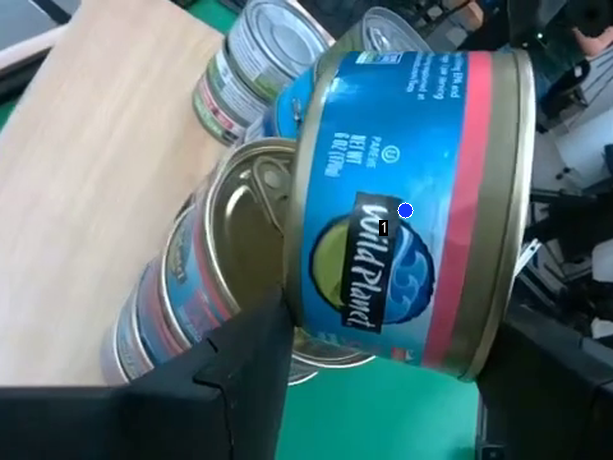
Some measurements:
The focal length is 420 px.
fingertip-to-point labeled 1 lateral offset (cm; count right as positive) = 0.3
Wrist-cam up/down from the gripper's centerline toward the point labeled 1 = up
